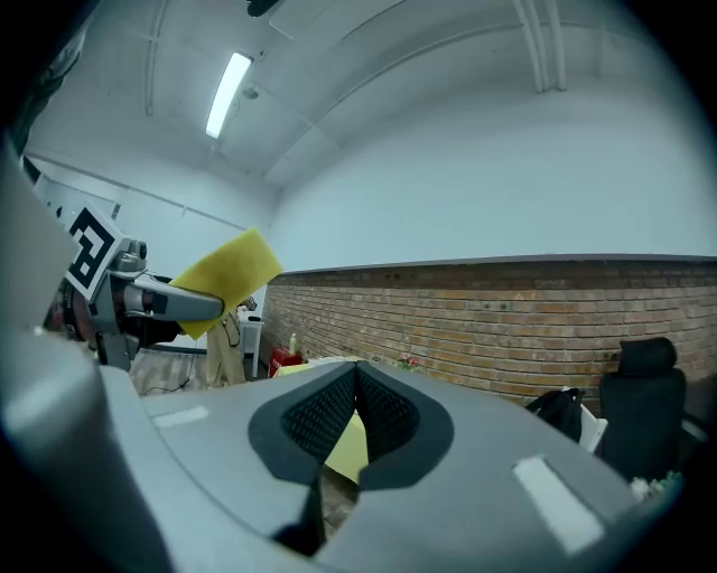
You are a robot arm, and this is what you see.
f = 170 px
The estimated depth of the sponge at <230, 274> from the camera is 17 cm.
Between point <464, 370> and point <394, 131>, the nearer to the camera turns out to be point <464, 370>.
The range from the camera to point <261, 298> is 269 cm.
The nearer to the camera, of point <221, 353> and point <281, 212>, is point <221, 353>.
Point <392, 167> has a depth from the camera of 120 cm.
